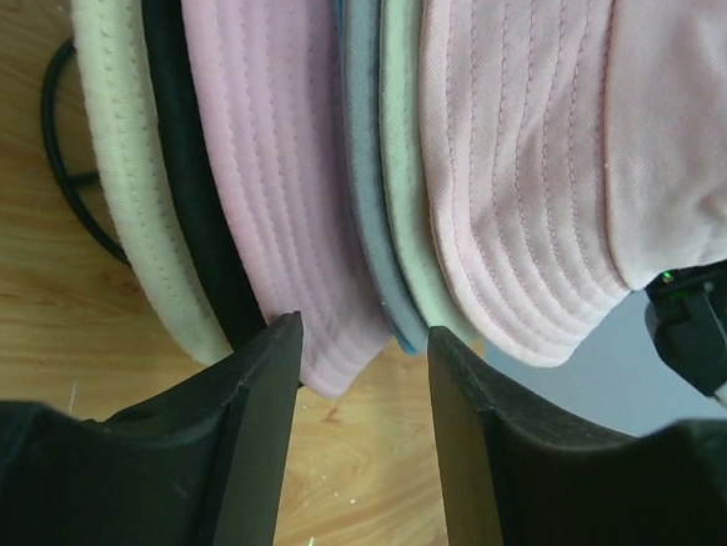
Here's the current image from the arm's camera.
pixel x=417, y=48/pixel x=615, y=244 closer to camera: Pixel x=417, y=48.
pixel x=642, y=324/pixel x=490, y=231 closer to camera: Pixel x=490, y=231.
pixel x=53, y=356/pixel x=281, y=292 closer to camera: Pixel x=281, y=292.
